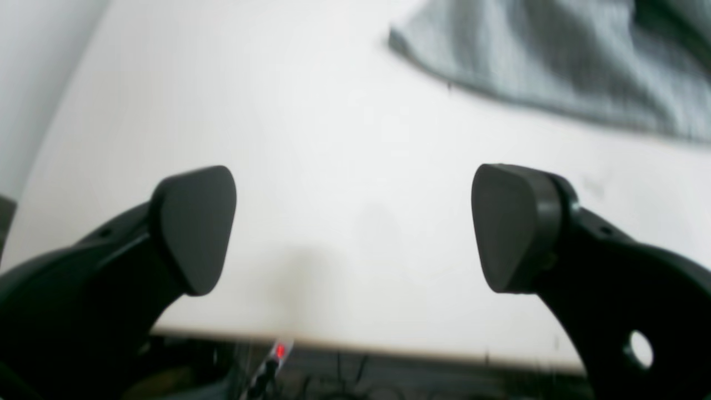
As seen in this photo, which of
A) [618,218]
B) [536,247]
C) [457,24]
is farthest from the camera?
[457,24]

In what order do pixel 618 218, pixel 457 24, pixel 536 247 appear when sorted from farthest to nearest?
pixel 457 24, pixel 618 218, pixel 536 247

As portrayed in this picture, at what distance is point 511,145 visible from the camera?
0.204 m

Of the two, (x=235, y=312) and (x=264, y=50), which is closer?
(x=235, y=312)

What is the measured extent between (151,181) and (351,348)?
237 mm

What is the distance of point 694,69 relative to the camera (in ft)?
0.634

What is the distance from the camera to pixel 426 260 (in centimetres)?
19.0

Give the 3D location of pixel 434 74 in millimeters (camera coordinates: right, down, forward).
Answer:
(57, -100, 235)

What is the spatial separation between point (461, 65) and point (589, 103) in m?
0.090

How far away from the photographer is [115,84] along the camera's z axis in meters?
0.362

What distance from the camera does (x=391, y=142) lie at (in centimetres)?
22.8

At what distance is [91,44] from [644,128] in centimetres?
64.7

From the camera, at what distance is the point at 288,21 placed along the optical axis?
0.309 m

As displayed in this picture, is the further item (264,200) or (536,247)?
(264,200)

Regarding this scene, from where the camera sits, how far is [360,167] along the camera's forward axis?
8.96 inches

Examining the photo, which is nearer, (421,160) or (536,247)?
(536,247)

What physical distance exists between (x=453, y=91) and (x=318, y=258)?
0.159 meters

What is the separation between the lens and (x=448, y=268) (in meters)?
0.185

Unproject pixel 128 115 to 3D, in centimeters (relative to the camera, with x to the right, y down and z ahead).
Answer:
(-25.6, -9.7, 32.8)

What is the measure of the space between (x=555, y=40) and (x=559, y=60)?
1.9cm

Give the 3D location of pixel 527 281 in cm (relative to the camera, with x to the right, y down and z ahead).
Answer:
(4.1, 2.0, 7.5)

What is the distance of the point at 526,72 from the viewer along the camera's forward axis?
0.216 meters

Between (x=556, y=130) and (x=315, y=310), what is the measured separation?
7.89 inches
